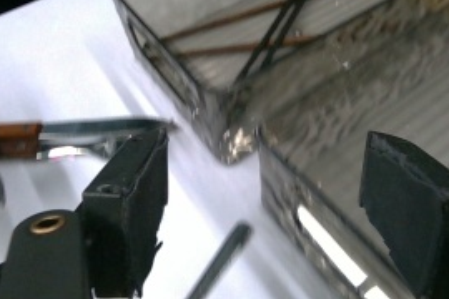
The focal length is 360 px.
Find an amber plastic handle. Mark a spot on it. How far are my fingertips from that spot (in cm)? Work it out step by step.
Where the fingertips would meet: pixel (257, 149), depth ≈ 11.2 cm
Amber plastic handle: pixel (7, 140), depth ≈ 27.0 cm
Forward = object depth - fingertip depth = 27.0 - 11.2 = 15.8 cm
Right of the fingertips ≈ -17.5 cm
Down from the fingertips ≈ 0.3 cm
Distance = sqrt(forward^2 + right^2 + down^2) = sqrt(15.8^2 + (-17.5)^2 + 0.3^2) = 23.6 cm
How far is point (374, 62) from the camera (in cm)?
20.5
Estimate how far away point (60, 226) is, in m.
0.066
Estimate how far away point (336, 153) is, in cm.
24.4
